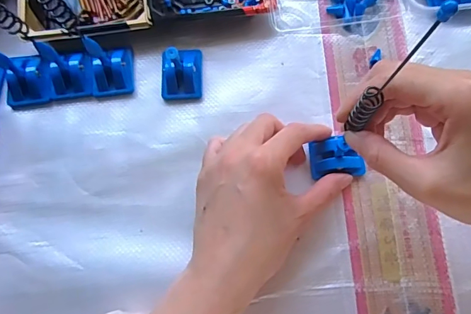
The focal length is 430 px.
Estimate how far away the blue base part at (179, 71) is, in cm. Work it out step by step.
Edges: (173, 47), (173, 102)
Real size ~ 4.5 cm
Size in the image = 102 - 47 = 55 px
Depth = focal length * real size / size in the image = 430 * 4.5 / 55 = 35.2 cm
